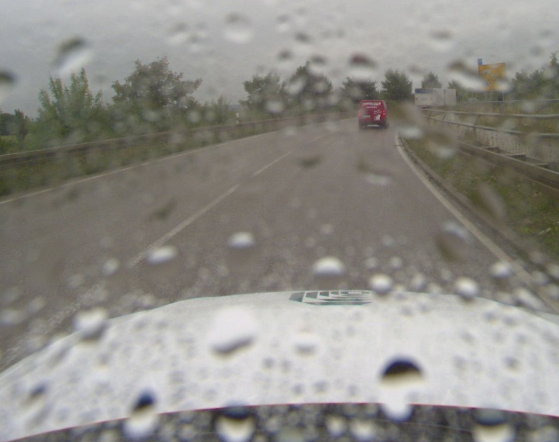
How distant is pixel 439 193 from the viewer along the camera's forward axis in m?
8.37

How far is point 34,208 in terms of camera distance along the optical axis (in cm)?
811

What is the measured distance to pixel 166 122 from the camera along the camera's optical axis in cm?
2382

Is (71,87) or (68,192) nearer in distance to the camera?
(68,192)

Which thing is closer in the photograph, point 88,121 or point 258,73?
point 88,121

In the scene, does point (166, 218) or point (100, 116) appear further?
point (100, 116)

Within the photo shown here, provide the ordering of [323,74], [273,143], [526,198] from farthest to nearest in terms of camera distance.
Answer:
[323,74], [273,143], [526,198]

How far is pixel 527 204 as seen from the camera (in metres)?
6.05

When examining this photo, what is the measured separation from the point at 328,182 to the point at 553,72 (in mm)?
29118

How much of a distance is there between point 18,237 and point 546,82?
113 feet

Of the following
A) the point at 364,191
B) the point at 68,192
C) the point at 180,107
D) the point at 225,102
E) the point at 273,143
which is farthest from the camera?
the point at 225,102

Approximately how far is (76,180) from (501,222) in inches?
353

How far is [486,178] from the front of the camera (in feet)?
26.5

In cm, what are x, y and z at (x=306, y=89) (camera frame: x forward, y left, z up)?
(5614, -312, 1505)

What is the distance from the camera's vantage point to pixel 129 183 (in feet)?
34.9

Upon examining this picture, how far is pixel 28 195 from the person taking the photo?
31.1ft

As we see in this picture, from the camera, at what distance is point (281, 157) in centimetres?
1505

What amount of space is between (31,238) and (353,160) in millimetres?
8917

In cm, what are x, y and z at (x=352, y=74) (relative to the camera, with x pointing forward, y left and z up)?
(7247, -1128, 2201)

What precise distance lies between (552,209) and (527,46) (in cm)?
6870

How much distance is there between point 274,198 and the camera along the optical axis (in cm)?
830

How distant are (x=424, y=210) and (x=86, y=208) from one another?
5140mm

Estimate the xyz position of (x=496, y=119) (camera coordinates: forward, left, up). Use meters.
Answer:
(21.47, -10.01, 4.45)
